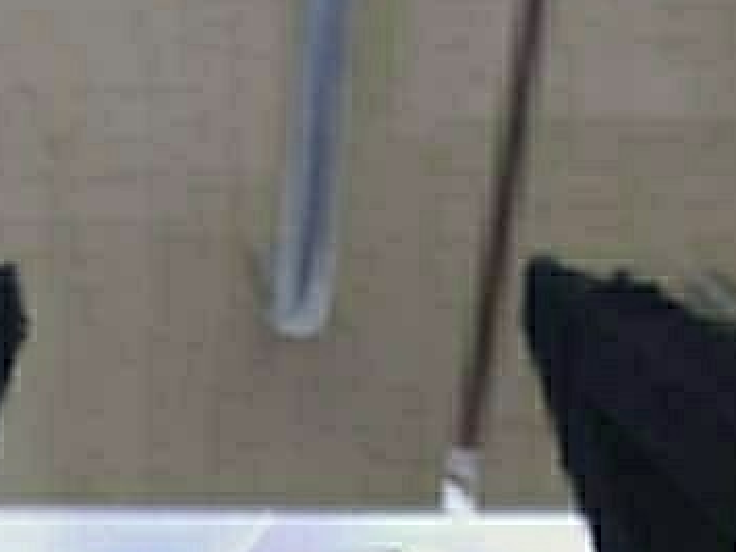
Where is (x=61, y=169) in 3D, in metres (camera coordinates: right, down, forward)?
(-0.048, -0.017, 0.214)

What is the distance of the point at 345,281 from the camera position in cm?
22.9

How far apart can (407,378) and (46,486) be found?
6.5cm

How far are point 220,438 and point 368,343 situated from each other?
30mm

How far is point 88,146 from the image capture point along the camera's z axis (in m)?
0.213

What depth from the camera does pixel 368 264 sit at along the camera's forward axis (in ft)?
0.748

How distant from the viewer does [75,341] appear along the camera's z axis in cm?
22.2

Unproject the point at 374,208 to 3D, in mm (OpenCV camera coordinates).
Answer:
(1, -11, 226)

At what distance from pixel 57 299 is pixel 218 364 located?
0.029 meters

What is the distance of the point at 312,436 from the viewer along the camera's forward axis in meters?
0.236

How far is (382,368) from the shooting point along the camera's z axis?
0.236m

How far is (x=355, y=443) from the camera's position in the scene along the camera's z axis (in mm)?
238

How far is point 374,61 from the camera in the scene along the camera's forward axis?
222 mm

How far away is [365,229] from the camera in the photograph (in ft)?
0.743

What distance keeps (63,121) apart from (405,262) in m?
0.061

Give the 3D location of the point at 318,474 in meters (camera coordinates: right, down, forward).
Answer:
(-0.009, 0.034, 0.239)
